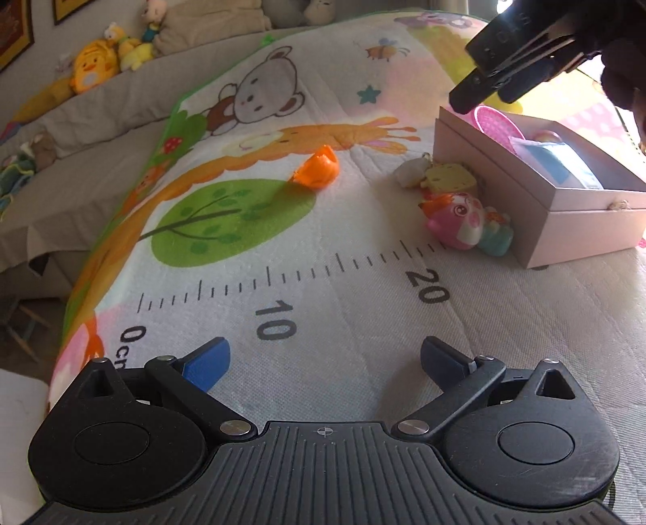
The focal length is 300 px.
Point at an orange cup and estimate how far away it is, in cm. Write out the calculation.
Location: (317, 172)
Edge pixels: (306, 159), (329, 184)
Span in the image = √((329 - 306)² + (184 - 159)²) = 34 px
True span ≈ 3.2 cm
Distance from the camera = focal length · true span / span in the image = 300 · 3.2 / 34 = 28.2 cm
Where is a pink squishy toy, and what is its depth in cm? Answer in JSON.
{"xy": [464, 222], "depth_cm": 18.8}
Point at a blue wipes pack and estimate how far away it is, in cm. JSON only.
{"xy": [561, 166], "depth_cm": 19.6}
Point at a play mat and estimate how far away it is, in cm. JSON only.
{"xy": [323, 307], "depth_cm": 18.4}
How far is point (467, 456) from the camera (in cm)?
4.7
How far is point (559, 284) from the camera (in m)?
0.177
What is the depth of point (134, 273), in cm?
22.3
